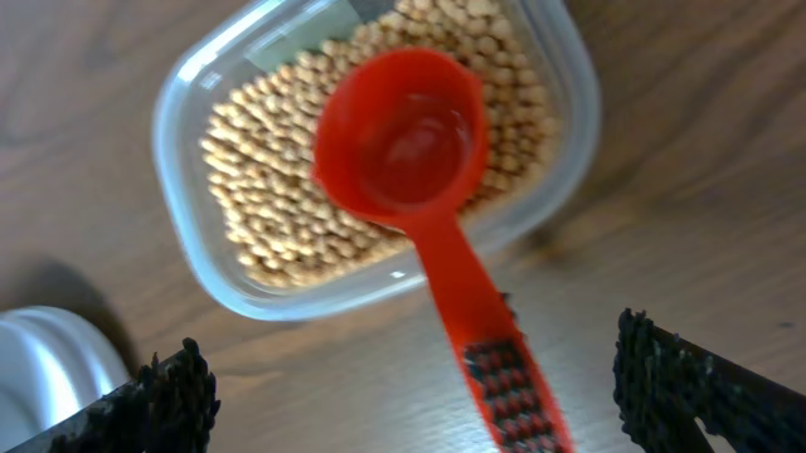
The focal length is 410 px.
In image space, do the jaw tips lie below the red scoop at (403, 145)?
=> yes
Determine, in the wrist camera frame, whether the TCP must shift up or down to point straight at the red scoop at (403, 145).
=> up
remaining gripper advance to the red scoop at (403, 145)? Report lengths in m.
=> 0.095 metres
